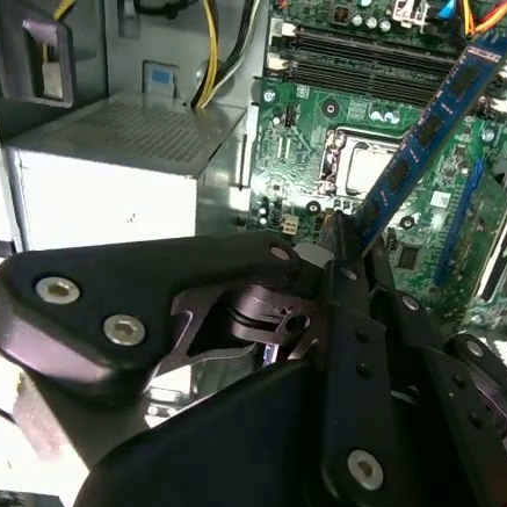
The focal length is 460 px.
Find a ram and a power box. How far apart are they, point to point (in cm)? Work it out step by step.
Ram: pixel (442, 115), depth ~ 14.0 cm
Power box: pixel (110, 161), depth ~ 20.0 cm
Difference in the image plane ~ 12.9 cm
Depth difference = 20.0 - 14.0 = 6.0 cm
Total distance = sqrt(difference in the image plane**2 + depth difference**2) = sqrt(12.9**2 + 6.0**2) = 14.2 cm
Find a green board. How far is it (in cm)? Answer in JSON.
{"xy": [296, 140], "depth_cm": 33.1}
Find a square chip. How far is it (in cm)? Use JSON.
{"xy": [354, 169], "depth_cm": 33.4}
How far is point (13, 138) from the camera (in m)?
0.200
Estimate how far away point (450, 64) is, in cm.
29.8
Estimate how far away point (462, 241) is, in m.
0.340
